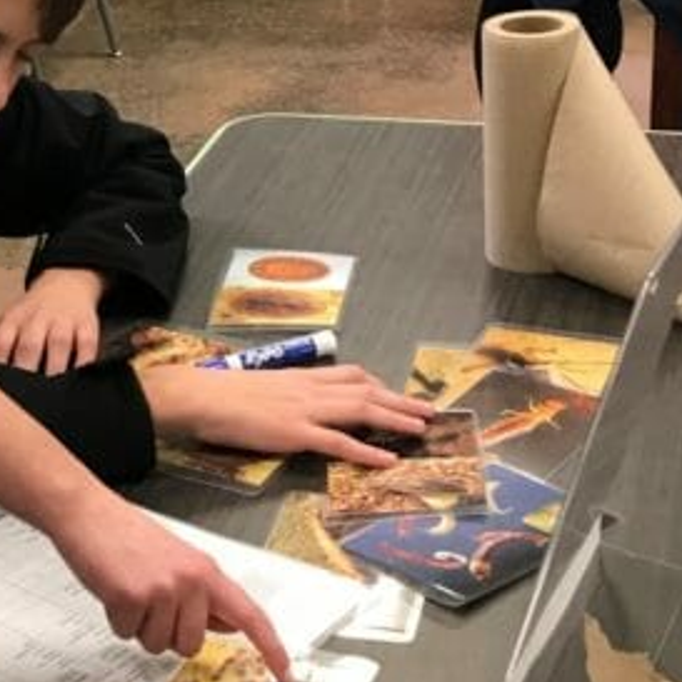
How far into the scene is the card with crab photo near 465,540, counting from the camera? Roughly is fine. 152 cm.
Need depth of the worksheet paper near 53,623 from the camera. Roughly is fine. 148 cm.
